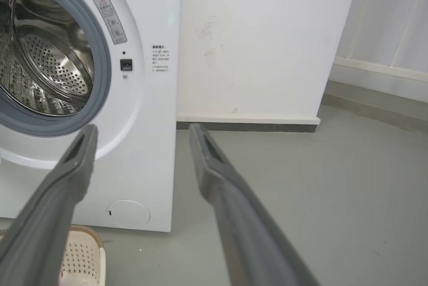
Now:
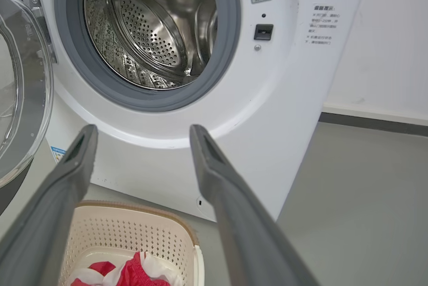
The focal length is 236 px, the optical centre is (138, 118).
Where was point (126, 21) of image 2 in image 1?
[34, 55]
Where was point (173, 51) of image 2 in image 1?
[81, 81]
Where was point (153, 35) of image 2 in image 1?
[61, 68]
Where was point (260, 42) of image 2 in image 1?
[126, 72]
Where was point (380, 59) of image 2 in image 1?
[243, 77]
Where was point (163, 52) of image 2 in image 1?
[72, 82]
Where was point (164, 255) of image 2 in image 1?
[81, 269]
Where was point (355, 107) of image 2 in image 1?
[234, 116]
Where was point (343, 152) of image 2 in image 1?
[229, 153]
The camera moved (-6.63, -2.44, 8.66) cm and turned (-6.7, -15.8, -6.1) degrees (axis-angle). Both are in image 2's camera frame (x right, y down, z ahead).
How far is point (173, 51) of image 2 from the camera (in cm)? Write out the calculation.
Match in image 1: (81, 81)
Lens distortion: small
Without the rotation = (81, 81) rotated by (6.7, 15.8, 6.1) degrees = (152, 51)
Shift in x = 152 - 173 = -21 px
Pixels from centre = 152 - 138 = 14 px
Depth = (focal length · move right - pixels from centre · move ahead) / shift = (236 · (-6.63) - 14 · 8.66) / (-21) = (-1564.68 - 121.24) / (-21) = -1685.92 / (-21) = 80.3 cm
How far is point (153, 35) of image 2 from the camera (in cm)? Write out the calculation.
Match in image 1: (61, 68)
Lens distortion: small
Without the rotation = (61, 68) rotated by (6.7, 15.8, 6.1) degrees = (134, 37)
Shift in x = 134 - 153 = -19 px
Pixels from centre = 134 - 138 = -4 px
Depth = (focal length · move right - pixels from centre · move ahead) / shift = (236 · (-6.63) - (-4) · 8.66) / (-19) = (-1564.68 - (-34.64)) / (-19) = -1530.04 / (-19) = 80.5 cm
